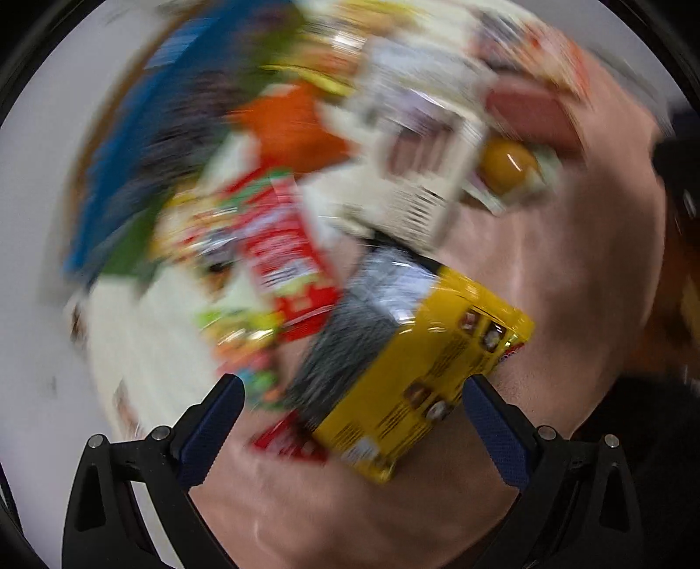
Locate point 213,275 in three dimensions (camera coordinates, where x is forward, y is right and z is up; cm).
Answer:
(23.2, -13.3, 2.1)

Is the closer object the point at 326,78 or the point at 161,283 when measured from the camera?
the point at 326,78

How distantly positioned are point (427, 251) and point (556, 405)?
0.17m

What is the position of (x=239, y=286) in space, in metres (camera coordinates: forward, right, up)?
(0.227, -0.102, 0.010)

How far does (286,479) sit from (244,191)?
0.907ft

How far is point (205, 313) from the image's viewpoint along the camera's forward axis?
0.792 ft

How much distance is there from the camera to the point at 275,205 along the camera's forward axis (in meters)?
0.21

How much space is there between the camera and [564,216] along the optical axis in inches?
5.89

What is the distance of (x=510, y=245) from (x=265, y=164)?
0.21 metres

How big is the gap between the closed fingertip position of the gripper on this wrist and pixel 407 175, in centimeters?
13.2

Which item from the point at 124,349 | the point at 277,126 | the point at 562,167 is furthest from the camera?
the point at 124,349

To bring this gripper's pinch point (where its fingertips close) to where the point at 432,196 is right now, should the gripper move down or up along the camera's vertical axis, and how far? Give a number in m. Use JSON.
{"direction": "up", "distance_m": 0.104}

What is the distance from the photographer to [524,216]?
163 millimetres

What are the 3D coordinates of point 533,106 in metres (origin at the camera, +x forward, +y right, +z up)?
(0.132, 0.141, 0.149)

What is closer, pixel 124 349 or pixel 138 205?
pixel 138 205

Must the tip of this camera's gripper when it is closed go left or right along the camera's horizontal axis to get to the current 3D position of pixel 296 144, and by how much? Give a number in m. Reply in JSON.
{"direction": "left", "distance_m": 0.047}

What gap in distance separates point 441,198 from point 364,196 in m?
0.06

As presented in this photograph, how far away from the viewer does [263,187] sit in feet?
0.68

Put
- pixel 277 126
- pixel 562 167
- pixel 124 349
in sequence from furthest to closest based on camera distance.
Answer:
pixel 124 349 → pixel 277 126 → pixel 562 167

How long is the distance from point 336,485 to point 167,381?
0.738ft

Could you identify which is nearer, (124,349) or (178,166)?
(178,166)

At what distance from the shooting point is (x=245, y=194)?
21.2 cm

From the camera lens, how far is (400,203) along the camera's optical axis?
0.18 m

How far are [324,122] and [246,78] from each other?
103 millimetres

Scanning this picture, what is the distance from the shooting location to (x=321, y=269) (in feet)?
0.66

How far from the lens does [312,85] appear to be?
195 mm

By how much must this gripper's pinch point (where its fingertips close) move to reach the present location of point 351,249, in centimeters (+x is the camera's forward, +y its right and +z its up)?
(7.3, 0.0, 7.2)
